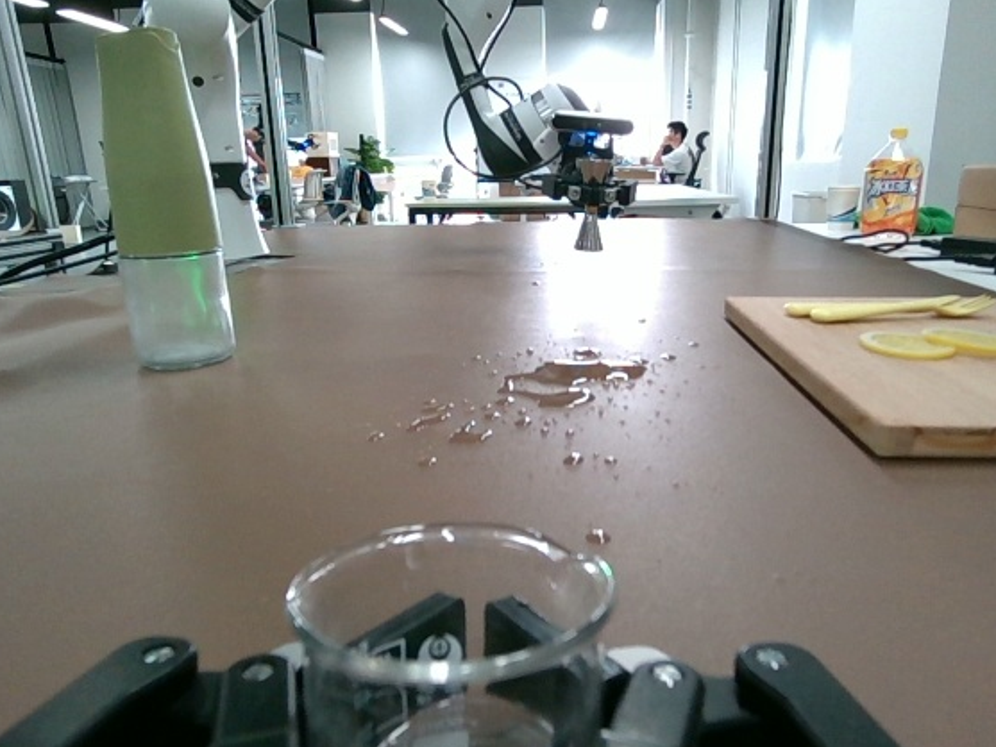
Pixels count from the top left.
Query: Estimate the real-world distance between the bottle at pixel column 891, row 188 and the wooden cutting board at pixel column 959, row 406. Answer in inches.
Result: 44.5
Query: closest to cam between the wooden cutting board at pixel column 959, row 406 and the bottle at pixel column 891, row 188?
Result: wooden cutting board
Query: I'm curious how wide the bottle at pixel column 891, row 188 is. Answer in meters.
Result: 0.102
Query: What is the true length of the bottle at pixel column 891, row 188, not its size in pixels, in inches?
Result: 7.5
